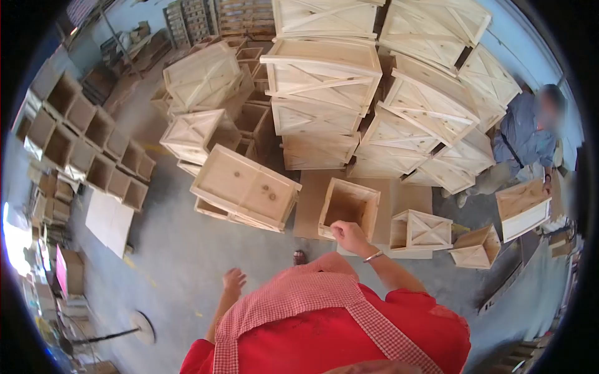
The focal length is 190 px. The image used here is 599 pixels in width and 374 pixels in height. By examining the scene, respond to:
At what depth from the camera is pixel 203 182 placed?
2.554 ft

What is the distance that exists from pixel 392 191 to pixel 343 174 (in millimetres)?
392

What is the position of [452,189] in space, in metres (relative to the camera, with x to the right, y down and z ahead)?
(1.128, -0.009, 1.049)

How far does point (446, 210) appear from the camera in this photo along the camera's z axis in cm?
131.0

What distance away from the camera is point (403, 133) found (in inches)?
31.55

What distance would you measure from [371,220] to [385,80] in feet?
2.264

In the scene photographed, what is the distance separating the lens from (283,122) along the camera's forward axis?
928mm

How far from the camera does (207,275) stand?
1.292 metres

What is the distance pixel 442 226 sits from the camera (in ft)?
3.297

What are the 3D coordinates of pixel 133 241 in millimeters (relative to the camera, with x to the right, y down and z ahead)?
(-1429, 450, 1194)

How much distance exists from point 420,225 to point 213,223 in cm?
145.9

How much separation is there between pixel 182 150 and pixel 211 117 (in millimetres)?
252

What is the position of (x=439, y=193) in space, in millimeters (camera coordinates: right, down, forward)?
(1260, 28, 1339)

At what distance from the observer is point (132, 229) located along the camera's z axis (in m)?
1.231

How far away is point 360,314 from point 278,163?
144.7 centimetres

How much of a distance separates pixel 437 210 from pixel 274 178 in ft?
4.626

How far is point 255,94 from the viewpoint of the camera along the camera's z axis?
4.621 feet

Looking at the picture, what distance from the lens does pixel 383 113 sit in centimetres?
72.6
